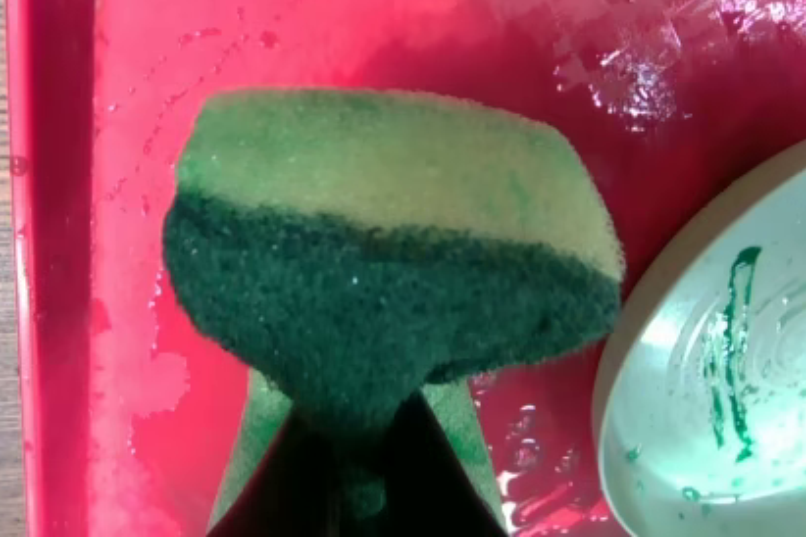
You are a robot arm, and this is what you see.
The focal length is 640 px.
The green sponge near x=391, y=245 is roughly 5.6 cm across.
